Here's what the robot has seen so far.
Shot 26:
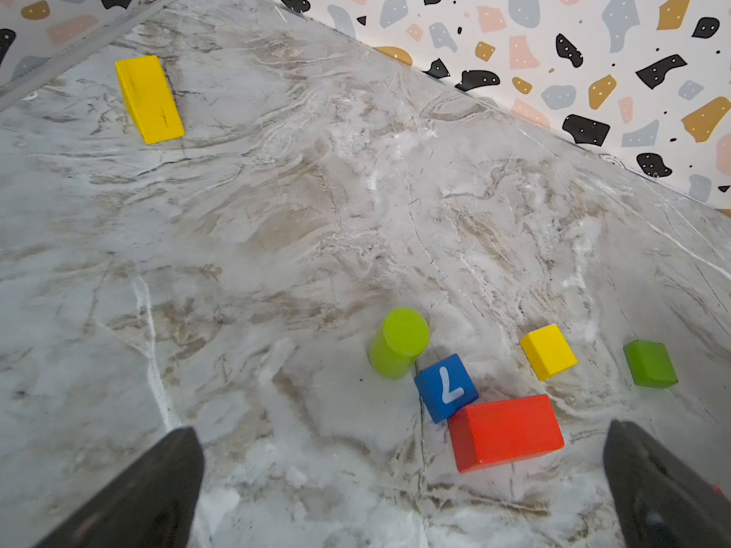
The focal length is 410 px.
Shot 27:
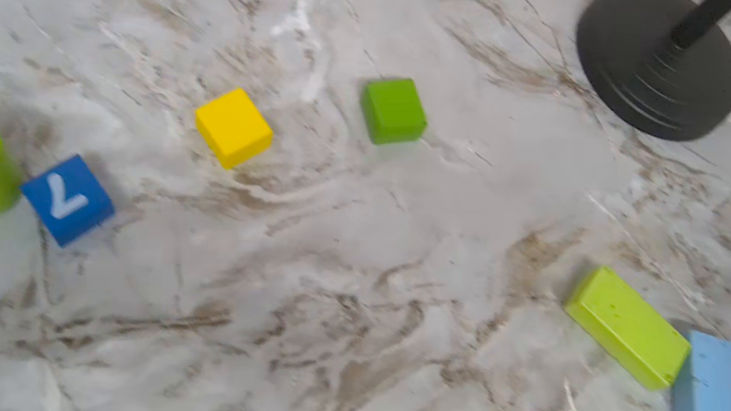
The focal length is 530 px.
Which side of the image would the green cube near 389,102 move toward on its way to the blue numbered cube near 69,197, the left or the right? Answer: left
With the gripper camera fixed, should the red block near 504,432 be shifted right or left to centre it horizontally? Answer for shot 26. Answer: left
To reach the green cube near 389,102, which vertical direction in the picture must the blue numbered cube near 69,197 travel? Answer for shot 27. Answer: up
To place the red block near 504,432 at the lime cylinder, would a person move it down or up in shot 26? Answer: up
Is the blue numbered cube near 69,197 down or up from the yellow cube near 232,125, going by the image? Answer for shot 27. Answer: down
